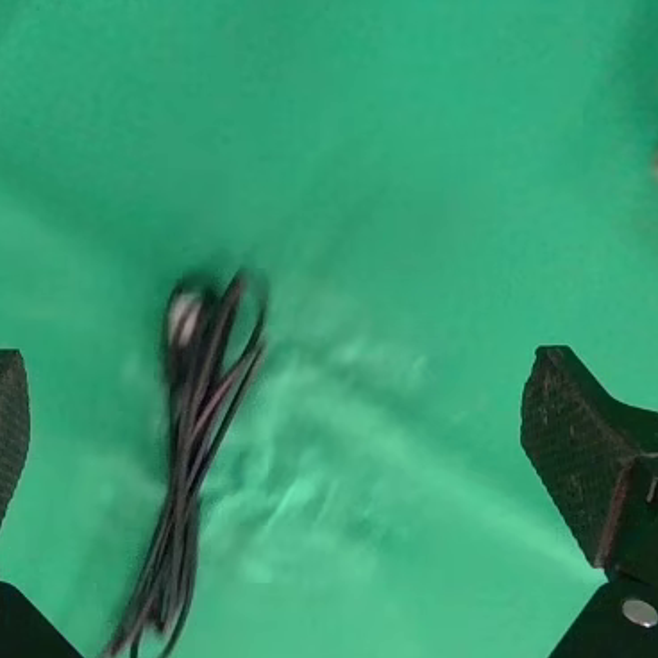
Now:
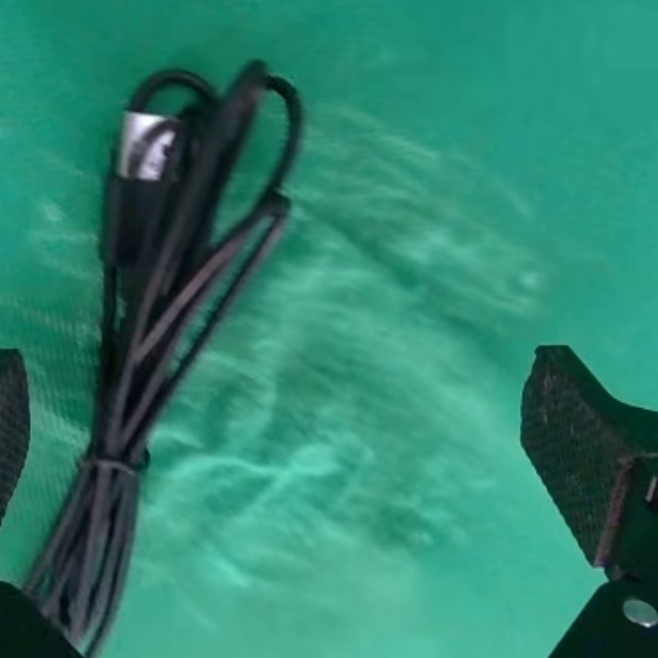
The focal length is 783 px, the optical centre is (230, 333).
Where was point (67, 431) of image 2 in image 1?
[151, 491]
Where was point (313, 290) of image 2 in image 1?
[287, 385]
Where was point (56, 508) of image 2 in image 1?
[149, 541]
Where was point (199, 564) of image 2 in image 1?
[241, 567]
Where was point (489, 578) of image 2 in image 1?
[431, 557]
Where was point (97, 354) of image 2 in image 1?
[164, 441]
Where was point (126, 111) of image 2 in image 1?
[168, 300]
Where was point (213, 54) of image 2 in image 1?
[211, 261]
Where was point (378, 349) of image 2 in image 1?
[332, 416]
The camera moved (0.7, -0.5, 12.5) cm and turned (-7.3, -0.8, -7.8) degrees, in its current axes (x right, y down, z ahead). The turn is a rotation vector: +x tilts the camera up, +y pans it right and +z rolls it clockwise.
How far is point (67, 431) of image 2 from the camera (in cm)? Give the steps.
In image 1: (151, 491)
Lens distortion: small
With the camera's turn undone = (151, 491) rotated by (7.3, 0.8, 7.8) degrees = (150, 378)
Disparity in x = 150 - 67 = 83 px
Pixels from centre = 150 - 230 = -80 px
Depth = (focal length * move right - pixels from centre * move ahead) / disparity = (783 * 0.7 - (-80) * 12.5) / 83 = (548.1 - (-1000)) / 83 = 1548.1 / 83 = 18.7 cm
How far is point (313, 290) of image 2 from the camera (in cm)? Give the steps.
In image 1: (287, 385)
Lens distortion: small
With the camera's turn undone = (287, 385) rotated by (7.3, 0.8, 7.8) degrees = (297, 293)
Disparity in x = 297 - 313 = -16 px
Pixels from centre = 297 - 230 = 67 px
Depth = (focal length * move right - pixels from centre * move ahead) / disparity = (783 * 0.7 - 67 * 12.5) / (-16) = (548.1 - 837.5) / (-16) = -289.4 / (-16) = 18.1 cm
